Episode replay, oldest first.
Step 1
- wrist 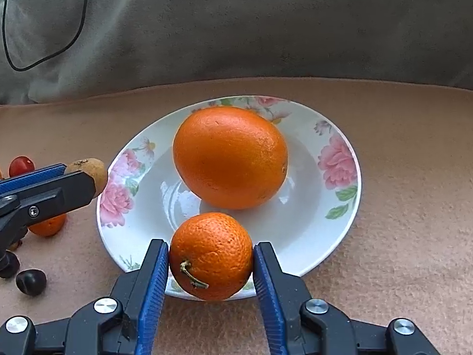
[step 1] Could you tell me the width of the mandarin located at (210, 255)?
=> about 0.032 meters
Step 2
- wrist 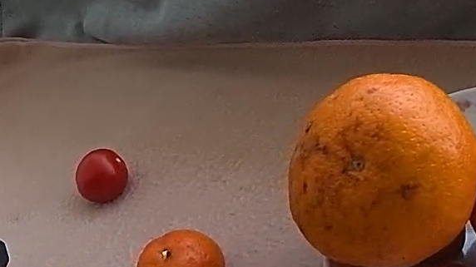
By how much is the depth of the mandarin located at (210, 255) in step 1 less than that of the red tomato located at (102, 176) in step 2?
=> 0.193 meters
